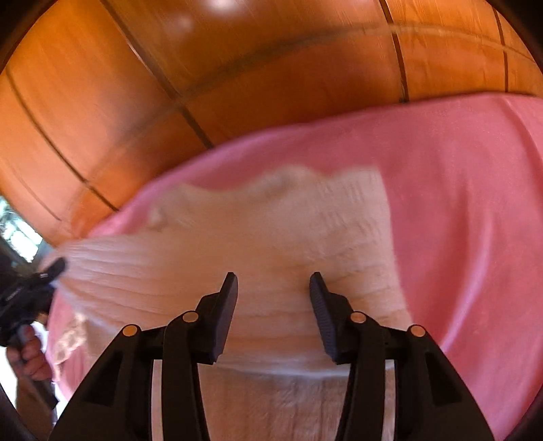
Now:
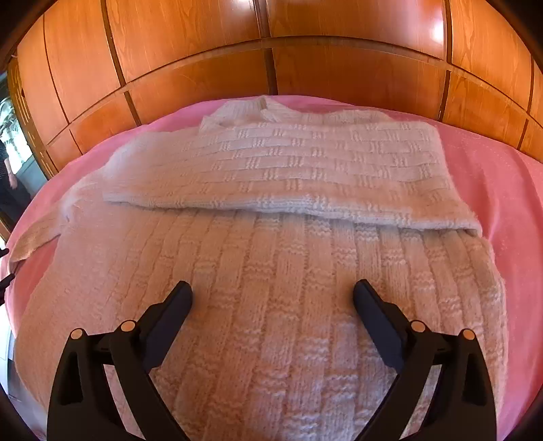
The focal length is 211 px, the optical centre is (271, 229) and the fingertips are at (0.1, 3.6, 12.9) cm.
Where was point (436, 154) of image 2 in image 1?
[371, 223]
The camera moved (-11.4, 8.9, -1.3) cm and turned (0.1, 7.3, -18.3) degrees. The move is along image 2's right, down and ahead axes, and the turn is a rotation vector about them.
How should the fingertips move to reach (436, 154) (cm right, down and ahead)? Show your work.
Match in image 1: (371, 223)
Lens distortion: too large to triangulate
Depth ≈ 14.9 cm
Right of the camera ≈ 16.1 cm
Down from the camera ≈ -7.3 cm
Offset = (right, down, depth) - fingertips = (16.1, -7.3, 14.9) - (0.1, 3.6, 12.9) = (16.0, -10.9, 2.0) cm
Is that point where the fingertips would close? no
